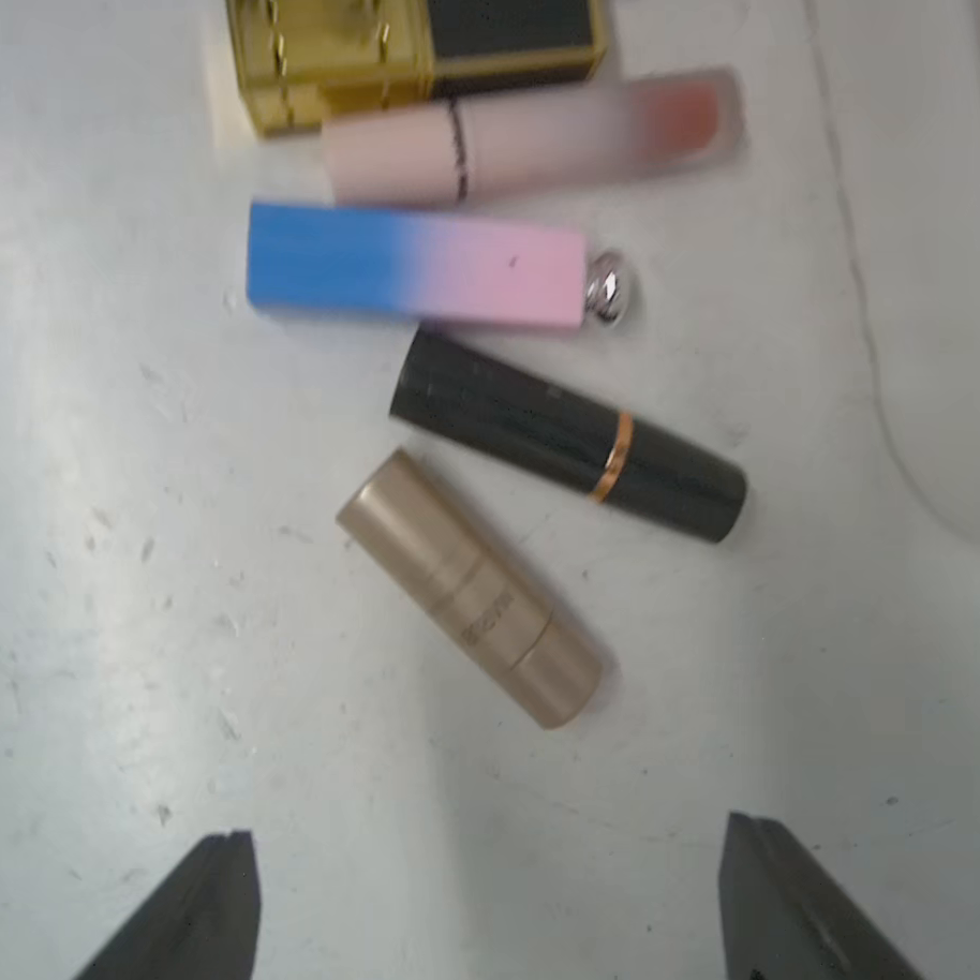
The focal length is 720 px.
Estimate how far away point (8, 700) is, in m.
0.16
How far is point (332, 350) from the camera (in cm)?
16.8
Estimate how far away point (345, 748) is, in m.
0.17
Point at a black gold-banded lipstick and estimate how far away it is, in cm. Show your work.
Location: (465, 398)
Opposite edges: (403, 368), (740, 511)
Size in the image = sqrt((740 - 403)^2 + (511 - 368)^2) = 366 px
True size: about 8.0 cm
Depth = focal length * true size / size in the image = 720 * 8.0 / 366 = 15.7 cm
